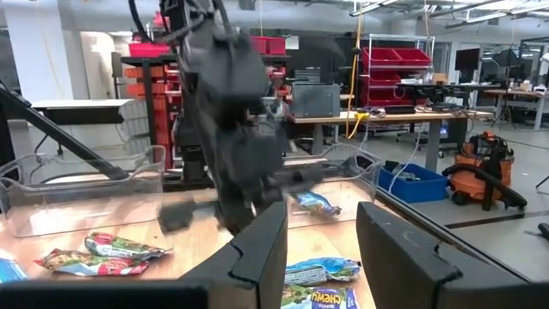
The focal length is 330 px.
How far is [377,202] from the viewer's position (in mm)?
656

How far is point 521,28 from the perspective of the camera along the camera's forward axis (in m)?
5.20

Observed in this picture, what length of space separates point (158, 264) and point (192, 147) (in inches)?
12.63

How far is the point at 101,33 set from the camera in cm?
493.3

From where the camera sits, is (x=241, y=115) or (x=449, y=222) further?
(x=449, y=222)

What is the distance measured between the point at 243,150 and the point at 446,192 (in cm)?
313.0

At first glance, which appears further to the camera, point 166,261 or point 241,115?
point 166,261

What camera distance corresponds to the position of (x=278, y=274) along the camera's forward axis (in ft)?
0.27

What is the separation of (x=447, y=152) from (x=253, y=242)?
4.09 m

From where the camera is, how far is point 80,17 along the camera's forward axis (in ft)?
15.93

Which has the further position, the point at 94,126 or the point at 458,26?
the point at 458,26

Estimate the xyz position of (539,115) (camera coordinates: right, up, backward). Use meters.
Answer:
(4.244, 0.625, -4.928)

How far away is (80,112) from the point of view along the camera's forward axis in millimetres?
3286

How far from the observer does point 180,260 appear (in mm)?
466

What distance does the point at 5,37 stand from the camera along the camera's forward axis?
4.69 meters

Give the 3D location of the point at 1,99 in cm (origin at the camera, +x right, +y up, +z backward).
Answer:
(-51.7, 10.4, -63.9)

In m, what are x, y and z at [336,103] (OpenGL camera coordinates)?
(0.504, 0.411, -2.608)

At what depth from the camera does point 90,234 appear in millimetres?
553

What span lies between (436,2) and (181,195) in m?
5.75

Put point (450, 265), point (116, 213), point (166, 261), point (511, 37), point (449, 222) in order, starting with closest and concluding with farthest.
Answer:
point (450, 265) < point (166, 261) < point (116, 213) < point (449, 222) < point (511, 37)

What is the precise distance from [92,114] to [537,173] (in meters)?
4.86

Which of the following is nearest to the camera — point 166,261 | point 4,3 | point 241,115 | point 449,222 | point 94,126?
point 241,115

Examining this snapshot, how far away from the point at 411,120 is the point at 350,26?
3.07 meters
